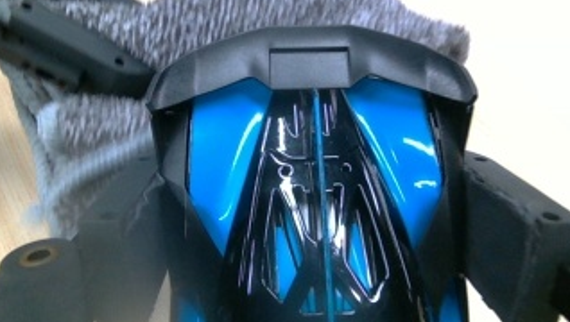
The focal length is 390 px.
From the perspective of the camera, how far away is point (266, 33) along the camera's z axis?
76mm

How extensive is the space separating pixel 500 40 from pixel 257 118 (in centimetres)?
17.0

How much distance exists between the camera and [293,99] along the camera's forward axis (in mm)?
76

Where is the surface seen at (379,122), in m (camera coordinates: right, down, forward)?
(0.018, -0.007, 0.075)

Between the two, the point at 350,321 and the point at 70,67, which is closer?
the point at 350,321

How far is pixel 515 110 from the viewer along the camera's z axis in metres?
0.17

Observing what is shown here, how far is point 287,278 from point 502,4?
0.20 m

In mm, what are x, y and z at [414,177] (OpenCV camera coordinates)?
(24, 3, 74)

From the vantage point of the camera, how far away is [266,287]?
0.07m

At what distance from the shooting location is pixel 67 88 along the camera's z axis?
4.36 inches

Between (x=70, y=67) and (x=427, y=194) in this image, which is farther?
(x=70, y=67)

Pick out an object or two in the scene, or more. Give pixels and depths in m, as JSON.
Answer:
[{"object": "car", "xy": [314, 140], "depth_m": 0.076}]

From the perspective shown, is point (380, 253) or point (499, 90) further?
point (499, 90)

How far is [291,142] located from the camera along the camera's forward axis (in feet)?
0.25

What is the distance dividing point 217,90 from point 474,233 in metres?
0.06

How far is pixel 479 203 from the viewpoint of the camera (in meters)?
0.07

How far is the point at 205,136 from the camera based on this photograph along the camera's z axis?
0.08 m

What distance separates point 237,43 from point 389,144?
3.5 centimetres
